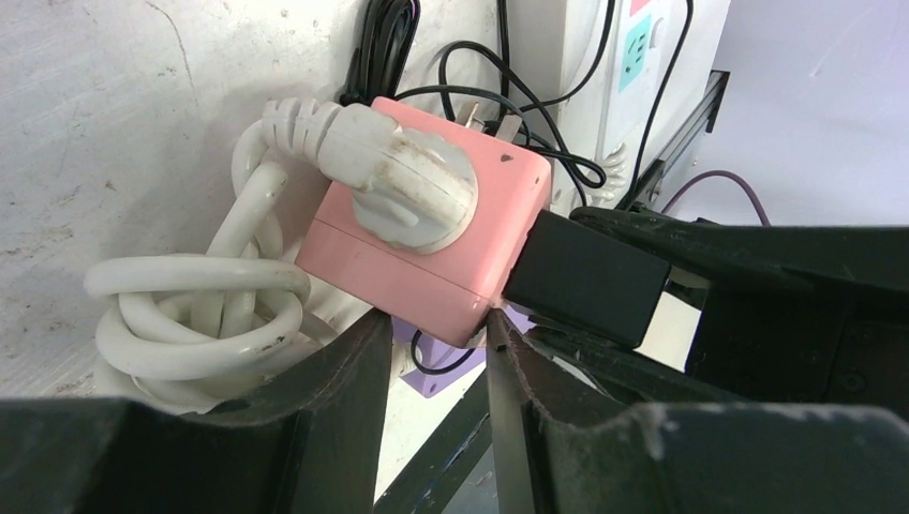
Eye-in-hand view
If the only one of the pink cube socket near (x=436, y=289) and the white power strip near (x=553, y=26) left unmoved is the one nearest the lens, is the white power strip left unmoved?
no
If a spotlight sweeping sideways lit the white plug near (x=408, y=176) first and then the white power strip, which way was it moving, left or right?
right
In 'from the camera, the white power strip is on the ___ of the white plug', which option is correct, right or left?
right
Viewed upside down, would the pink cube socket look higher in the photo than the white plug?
yes
